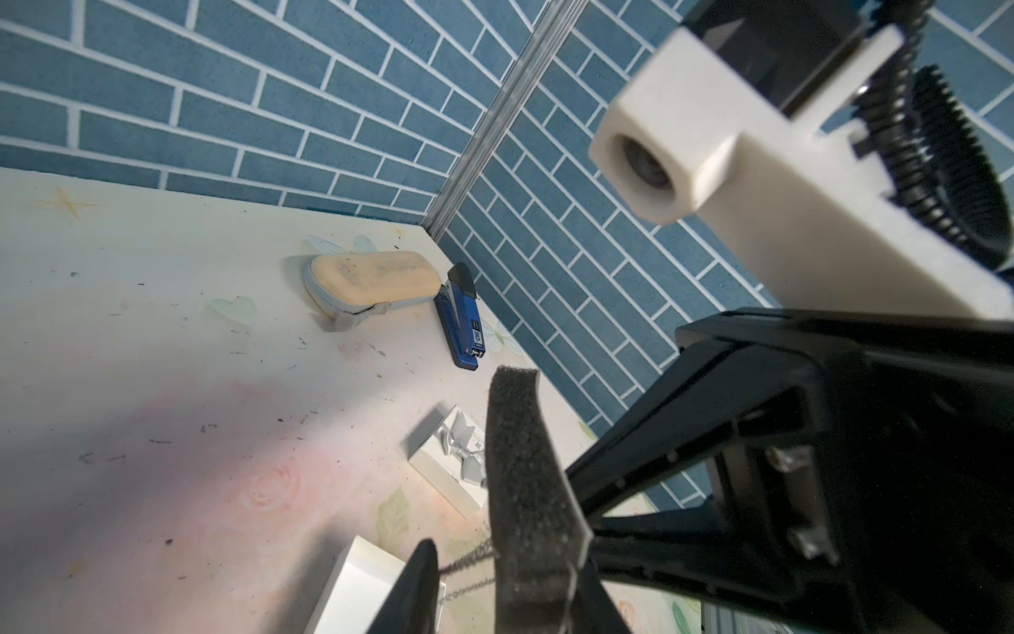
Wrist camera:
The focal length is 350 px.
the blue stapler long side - 14.7 centimetres
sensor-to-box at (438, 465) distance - 31.3 centimetres
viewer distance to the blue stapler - 49.5 centimetres
